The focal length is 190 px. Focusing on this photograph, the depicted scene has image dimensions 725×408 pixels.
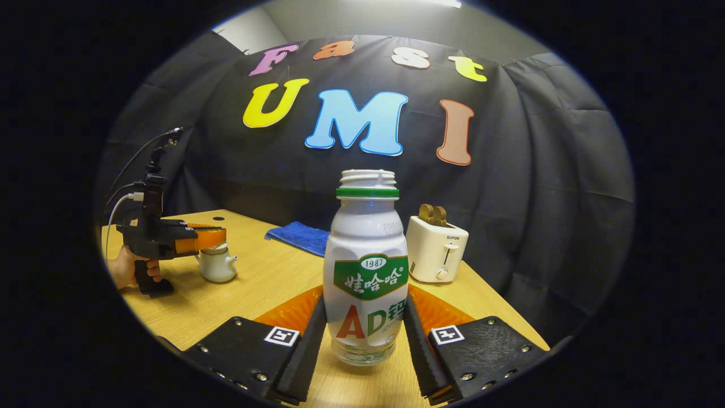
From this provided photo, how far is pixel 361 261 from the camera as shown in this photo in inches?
3.54

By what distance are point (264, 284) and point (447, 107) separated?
2.796 feet

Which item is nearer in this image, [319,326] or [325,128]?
[319,326]

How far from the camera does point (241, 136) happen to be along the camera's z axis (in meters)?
0.62

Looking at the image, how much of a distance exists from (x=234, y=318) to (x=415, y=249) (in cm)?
43.3

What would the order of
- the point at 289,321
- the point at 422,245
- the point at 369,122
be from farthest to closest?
1. the point at 369,122
2. the point at 422,245
3. the point at 289,321

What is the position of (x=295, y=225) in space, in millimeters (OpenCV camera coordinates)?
(-255, 72, 648)

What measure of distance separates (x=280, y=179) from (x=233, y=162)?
11.39 inches

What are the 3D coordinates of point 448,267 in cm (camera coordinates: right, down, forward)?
(20.9, 16.6, 39.1)

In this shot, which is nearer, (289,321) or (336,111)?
(289,321)

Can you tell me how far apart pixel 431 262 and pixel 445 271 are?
4.9 cm

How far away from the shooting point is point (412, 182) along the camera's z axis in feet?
1.97

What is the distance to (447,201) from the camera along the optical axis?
602 mm

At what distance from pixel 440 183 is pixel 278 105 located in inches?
29.63

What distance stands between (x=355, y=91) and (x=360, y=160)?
33.3cm

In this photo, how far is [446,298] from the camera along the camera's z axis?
0.34m

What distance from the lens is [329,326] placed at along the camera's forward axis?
0.11 metres

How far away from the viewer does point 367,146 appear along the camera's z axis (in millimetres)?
586

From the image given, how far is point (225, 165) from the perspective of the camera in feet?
2.06

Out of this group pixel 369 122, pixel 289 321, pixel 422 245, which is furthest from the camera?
pixel 369 122

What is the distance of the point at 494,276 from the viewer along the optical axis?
0.55 meters

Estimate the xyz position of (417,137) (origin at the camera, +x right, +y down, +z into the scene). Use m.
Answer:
(0.189, -0.284, 0.575)
